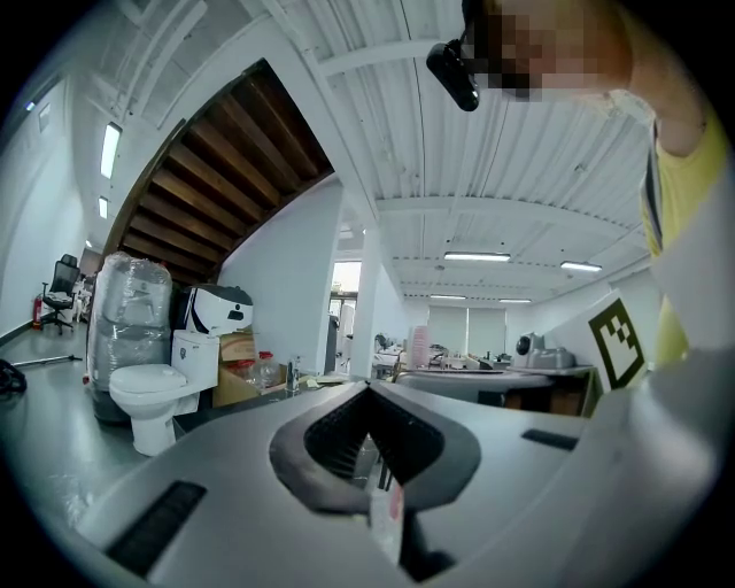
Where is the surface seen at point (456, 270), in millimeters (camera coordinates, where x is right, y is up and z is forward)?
(2166, 585, 3920)

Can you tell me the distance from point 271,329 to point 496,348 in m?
6.474

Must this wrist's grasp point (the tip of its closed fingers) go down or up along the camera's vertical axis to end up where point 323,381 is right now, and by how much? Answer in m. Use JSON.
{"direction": "down", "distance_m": 0.437}

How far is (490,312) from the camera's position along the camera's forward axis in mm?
4898

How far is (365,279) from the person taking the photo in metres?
2.409

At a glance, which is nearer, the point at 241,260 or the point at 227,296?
the point at 227,296

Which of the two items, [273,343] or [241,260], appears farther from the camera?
[241,260]

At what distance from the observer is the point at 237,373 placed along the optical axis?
1.041 m

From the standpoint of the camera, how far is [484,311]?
4966 mm

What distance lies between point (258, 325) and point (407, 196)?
2.410m

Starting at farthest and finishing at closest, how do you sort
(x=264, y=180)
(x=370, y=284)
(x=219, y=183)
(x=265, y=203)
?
(x=370, y=284) > (x=265, y=203) > (x=264, y=180) > (x=219, y=183)

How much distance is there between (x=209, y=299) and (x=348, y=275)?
4135 millimetres

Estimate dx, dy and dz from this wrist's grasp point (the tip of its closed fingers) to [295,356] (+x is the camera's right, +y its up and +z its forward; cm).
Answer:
(-33.5, -23.2, 63.0)

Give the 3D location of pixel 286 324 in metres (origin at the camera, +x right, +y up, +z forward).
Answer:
(-0.748, -0.279, 1.519)

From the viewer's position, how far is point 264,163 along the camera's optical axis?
1.317m

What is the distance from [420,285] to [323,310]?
12.975 ft

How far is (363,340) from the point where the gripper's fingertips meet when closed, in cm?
216.5

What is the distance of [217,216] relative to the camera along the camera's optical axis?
1.451 meters

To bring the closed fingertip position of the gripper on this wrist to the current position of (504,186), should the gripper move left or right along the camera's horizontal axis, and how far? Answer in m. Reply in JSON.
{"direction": "right", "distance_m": 1.708}

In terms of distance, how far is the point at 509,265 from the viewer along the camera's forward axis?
133.18 inches

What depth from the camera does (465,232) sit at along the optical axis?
2713 mm

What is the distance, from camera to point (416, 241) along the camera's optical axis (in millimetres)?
3301

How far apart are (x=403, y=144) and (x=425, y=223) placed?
4.743 ft

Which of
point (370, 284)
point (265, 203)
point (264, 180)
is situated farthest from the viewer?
point (370, 284)

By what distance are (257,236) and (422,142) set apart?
2144mm

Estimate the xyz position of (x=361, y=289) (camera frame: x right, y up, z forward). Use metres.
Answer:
(-0.082, 0.063, 2.389)

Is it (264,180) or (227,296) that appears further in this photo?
(264,180)
